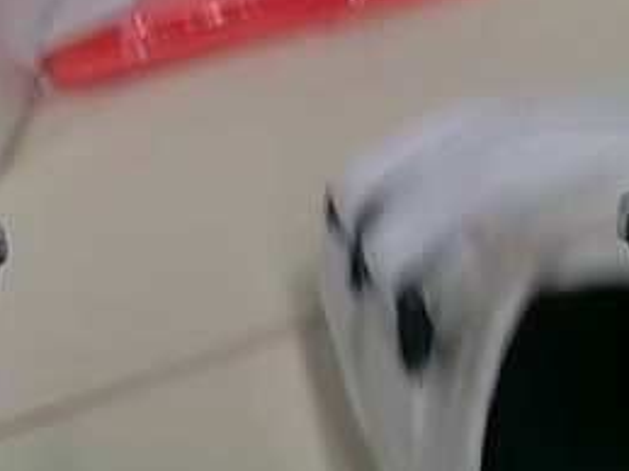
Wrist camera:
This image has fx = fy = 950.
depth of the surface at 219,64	0.424 m
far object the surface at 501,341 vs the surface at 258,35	The surface at 258,35
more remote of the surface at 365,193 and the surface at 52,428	The surface at 52,428
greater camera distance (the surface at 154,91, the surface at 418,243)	The surface at 154,91
